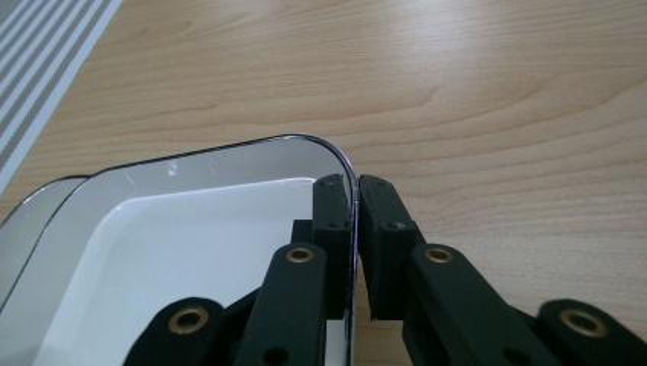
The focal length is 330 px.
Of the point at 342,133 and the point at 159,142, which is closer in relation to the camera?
the point at 342,133

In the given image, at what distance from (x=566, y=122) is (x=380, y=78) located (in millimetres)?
93

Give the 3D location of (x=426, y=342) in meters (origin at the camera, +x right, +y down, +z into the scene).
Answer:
(0.021, 0.032, 0.066)

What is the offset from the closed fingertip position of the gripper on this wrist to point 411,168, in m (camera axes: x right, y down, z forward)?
(0.033, -0.013, 0.044)

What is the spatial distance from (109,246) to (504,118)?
21.0 cm

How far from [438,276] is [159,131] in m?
0.20

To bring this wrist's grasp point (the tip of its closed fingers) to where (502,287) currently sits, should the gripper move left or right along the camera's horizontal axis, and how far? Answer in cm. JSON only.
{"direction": "right", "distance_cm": 5.8}

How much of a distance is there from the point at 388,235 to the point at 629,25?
0.20 metres

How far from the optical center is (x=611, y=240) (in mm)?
123

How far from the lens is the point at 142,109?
0.735 feet

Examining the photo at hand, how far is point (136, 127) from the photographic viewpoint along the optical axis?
216 mm

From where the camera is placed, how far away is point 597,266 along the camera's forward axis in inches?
4.72

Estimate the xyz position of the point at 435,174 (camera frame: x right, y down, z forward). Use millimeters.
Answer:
(52, -4, 152)

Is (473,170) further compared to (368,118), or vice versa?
(368,118)

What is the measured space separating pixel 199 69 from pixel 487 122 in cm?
18.9

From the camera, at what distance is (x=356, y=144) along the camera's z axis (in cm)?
17.1

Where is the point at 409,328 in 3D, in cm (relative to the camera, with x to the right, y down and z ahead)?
(1.9, 3.2, 7.3)

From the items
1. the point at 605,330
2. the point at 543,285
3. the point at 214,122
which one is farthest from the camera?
the point at 214,122

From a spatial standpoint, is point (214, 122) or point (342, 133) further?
point (214, 122)

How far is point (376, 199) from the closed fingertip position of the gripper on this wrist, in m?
0.03

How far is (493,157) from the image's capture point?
5.90 inches

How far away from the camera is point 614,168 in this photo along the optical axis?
13.6cm

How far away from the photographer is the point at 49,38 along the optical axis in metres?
0.31

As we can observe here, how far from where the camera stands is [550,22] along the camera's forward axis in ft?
0.60

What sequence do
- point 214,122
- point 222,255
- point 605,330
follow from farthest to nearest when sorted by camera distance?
point 214,122 > point 222,255 > point 605,330

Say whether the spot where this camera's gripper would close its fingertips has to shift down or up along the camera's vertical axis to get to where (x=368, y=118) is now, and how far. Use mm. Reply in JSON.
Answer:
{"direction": "up", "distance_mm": 41}

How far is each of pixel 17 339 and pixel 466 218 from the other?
8.02 inches
